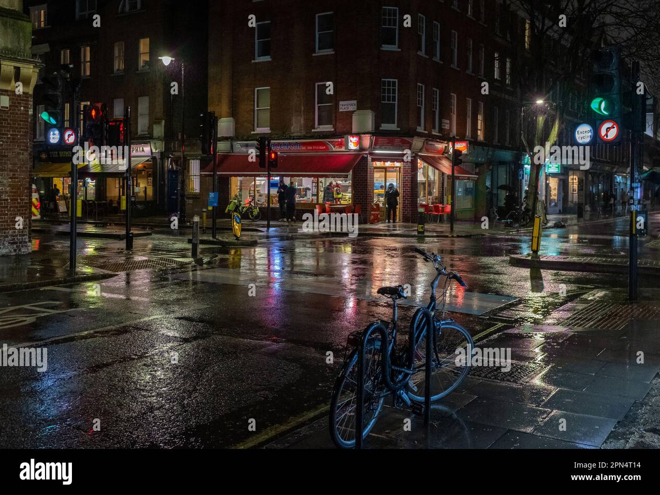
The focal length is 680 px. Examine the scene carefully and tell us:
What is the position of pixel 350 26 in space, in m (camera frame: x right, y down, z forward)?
(1.03, -11.21, 34.47)

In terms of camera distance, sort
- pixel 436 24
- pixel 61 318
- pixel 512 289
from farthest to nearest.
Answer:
pixel 436 24, pixel 512 289, pixel 61 318

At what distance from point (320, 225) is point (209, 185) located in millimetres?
9582

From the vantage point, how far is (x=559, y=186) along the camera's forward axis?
57024mm

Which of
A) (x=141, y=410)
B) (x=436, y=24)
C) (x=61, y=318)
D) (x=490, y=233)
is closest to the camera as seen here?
(x=141, y=410)

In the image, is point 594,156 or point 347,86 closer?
point 347,86

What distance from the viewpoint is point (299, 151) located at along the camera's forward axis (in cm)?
3622

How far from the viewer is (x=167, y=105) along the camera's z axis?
41285mm

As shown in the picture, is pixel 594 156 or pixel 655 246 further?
pixel 594 156

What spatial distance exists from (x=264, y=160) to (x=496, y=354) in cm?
2194

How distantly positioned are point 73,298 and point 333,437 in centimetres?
818

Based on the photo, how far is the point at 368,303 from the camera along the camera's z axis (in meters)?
11.2

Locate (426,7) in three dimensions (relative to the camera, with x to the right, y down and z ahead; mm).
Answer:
(5108, -12659, 35811)

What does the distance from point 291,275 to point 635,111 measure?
24.3ft

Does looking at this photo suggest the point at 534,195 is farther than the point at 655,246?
Yes

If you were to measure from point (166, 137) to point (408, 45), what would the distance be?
1577cm

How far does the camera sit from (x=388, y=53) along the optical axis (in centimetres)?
3434

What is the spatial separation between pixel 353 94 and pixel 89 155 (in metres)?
16.6

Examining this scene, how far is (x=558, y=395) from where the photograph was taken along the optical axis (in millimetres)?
6163

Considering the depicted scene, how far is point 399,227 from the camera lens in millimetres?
31514

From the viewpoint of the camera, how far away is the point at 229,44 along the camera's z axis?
3841 centimetres

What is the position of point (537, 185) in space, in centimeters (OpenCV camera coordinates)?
(1067, -321, 3490)
